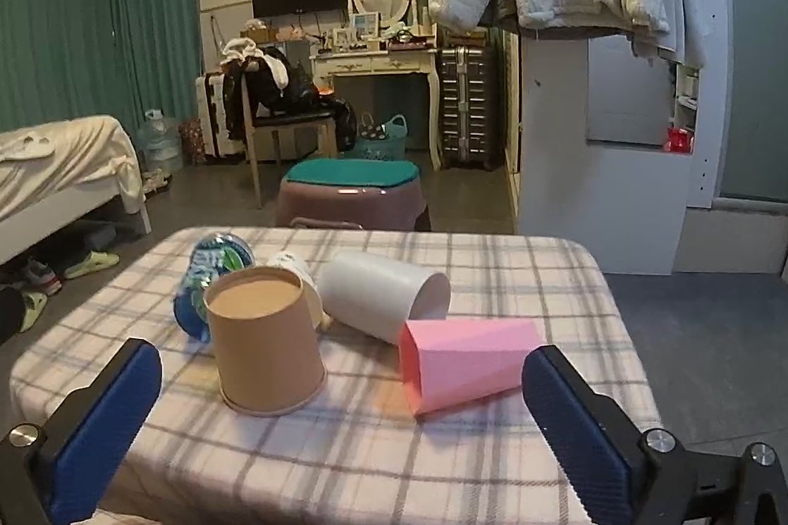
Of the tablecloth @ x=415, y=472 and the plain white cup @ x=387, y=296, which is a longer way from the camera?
plain white cup
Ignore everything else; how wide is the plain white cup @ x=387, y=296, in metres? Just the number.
0.068
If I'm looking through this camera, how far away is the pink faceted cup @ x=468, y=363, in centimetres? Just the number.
27.0
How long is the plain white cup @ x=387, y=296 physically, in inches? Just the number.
4.6
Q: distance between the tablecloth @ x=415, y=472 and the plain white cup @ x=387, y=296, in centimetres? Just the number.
14.1
